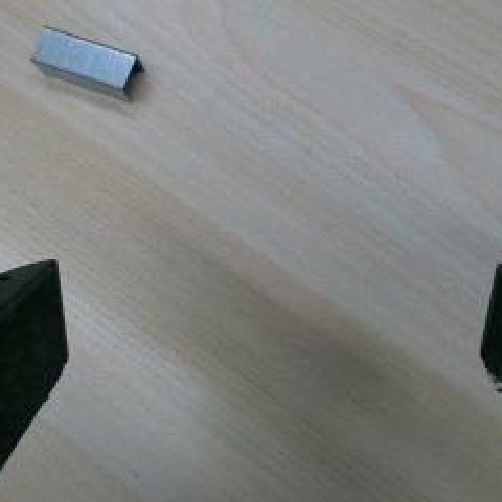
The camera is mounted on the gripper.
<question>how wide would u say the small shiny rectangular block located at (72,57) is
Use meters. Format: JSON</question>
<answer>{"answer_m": 0.014}</answer>
